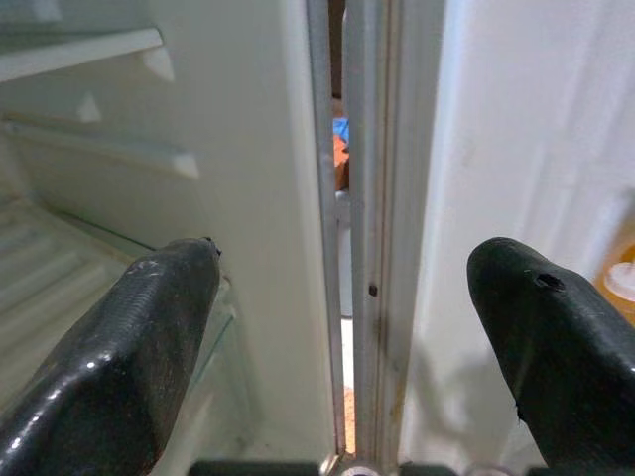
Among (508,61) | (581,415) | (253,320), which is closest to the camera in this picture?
(581,415)

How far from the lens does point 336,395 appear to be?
334mm

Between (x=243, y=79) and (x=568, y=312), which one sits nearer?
(x=568, y=312)

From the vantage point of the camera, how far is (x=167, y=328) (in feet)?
0.229

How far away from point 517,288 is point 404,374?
0.780 ft

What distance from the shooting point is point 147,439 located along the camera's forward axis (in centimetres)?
6.6

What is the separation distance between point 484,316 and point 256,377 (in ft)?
1.014

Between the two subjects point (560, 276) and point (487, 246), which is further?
point (487, 246)

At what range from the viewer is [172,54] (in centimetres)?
21.2

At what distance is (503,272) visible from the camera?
0.283ft

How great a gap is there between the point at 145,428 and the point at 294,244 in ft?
0.628

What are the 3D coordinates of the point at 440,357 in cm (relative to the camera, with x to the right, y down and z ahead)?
(7.8, 7.9, 26.5)

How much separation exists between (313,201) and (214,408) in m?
0.241

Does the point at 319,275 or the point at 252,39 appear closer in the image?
the point at 252,39

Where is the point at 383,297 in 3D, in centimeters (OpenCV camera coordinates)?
(4.0, 3.8, 25.8)

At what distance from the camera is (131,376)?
60 millimetres

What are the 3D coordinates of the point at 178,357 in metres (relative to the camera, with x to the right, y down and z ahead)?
(-0.027, 0.022, 0.075)

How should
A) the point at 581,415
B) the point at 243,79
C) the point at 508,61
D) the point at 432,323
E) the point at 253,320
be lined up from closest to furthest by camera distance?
the point at 581,415 < the point at 508,61 < the point at 243,79 < the point at 432,323 < the point at 253,320

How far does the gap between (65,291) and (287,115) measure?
210 mm

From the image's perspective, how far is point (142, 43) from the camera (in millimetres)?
215

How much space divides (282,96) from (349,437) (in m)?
0.309

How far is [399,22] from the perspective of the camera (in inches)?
6.75

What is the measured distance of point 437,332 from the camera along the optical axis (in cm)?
25.3
